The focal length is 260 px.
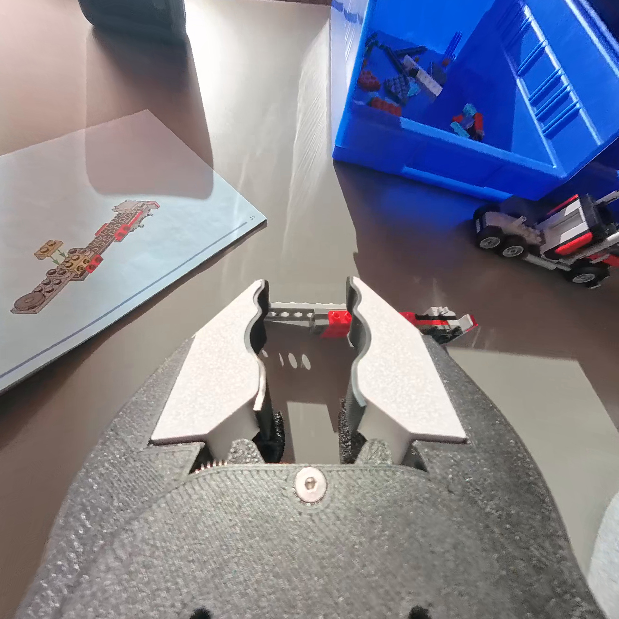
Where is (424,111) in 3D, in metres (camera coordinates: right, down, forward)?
(0.131, -0.226, 0.297)

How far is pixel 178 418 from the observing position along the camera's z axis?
0.066 metres

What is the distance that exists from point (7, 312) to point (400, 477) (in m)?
0.184

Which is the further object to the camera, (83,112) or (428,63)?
(428,63)

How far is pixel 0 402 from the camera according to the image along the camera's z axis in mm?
116

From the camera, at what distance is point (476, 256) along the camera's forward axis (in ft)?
0.766

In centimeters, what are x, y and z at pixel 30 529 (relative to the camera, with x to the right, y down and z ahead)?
(-11.2, 8.8, 10.4)

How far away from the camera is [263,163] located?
0.209 metres

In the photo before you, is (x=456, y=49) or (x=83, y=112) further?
(x=456, y=49)

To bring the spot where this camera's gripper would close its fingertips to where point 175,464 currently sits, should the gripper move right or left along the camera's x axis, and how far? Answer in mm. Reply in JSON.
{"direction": "left", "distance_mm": 30}

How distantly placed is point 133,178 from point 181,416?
17.8cm

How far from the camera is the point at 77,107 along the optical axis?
0.182 m

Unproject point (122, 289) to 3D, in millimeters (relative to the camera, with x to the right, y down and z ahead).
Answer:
(-105, -11, 145)

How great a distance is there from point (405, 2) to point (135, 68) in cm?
33.6

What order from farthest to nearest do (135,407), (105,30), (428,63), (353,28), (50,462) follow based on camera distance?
(428,63)
(105,30)
(353,28)
(50,462)
(135,407)

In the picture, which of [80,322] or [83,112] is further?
[83,112]

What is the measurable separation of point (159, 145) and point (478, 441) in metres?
0.247

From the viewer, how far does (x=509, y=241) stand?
0.750ft

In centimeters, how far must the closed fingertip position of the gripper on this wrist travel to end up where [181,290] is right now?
7.7

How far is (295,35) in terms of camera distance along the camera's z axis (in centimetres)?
29.0

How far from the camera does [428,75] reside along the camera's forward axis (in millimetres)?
310

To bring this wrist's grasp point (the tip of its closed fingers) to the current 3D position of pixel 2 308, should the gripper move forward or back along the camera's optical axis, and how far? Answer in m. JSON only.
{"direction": "back", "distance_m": 0.026}

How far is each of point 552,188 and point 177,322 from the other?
32.2cm

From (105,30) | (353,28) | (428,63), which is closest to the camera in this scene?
(353,28)

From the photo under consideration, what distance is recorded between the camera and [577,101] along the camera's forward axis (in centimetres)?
21.9

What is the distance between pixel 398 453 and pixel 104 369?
0.463 ft

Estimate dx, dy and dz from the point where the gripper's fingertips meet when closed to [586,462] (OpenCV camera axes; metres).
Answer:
(0.195, 0.124, 0.031)
